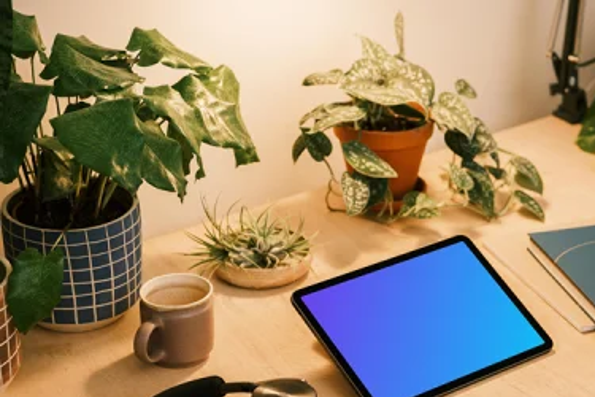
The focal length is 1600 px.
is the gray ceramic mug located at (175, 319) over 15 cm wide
no
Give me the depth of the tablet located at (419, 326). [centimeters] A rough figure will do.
The depth is 166 cm.
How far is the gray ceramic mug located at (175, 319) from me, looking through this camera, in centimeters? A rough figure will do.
I'd estimate 159 cm.
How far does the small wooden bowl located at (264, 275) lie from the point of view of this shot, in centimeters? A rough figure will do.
Its depth is about 174 cm.
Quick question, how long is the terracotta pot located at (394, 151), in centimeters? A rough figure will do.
around 11 cm
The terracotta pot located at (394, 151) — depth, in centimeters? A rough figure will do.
The terracotta pot located at (394, 151) sits about 185 cm away.
